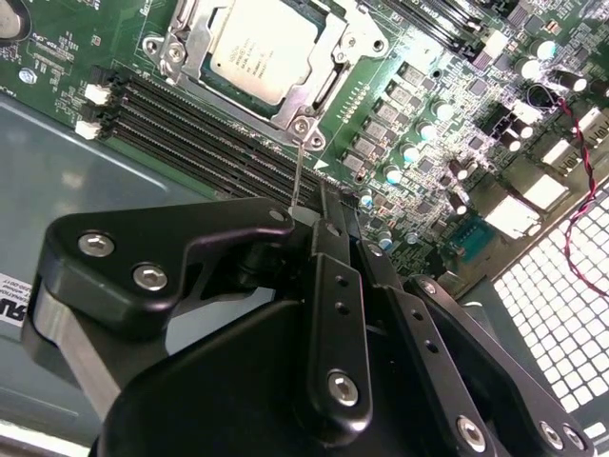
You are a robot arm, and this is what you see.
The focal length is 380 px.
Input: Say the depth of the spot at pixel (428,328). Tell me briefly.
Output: About 9.1cm from the camera.
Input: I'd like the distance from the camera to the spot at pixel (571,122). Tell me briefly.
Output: The depth is 18.1cm.
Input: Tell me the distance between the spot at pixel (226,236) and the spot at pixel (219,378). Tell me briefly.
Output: Best guess: 3.8cm.
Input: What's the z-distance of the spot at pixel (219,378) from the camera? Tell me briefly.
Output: Roughly 6.4cm.
